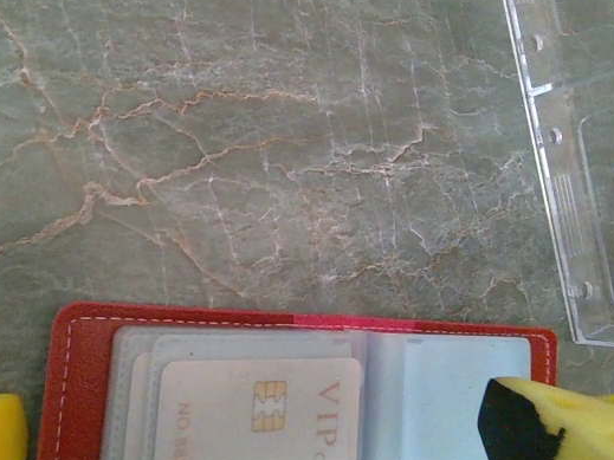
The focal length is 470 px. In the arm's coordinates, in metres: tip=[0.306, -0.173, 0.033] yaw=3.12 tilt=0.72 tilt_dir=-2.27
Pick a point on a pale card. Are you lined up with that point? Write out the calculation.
Pale card: at (257, 431)
Spot straight below the gripper: (227, 391)
Gap right in the picture ≈ 0.007 m
Gap up in the picture ≈ -0.010 m
Picture right, in the arm's axes = (cos(yaw), sin(yaw)) = (cos(3.12), sin(3.12)) = (-1.000, 0.022)
Picture up, in the arm's axes = (-sin(yaw), cos(yaw)) = (-0.022, -1.000)
Move = gap right × picture right + gap up × picture up = 0.007 × (-1.000, 0.022) + (-0.010) × (-0.022, -1.000) = (-0.007, 0.010) m
New position = tip + move = (0.306, -0.173) + (-0.007, 0.010) = (0.299, -0.163) m
Distance to move = √((-0.007)² + 0.010²) = 0.012 m
Lined up (within 0.02 m)? 0.012 < 0.02, so yes
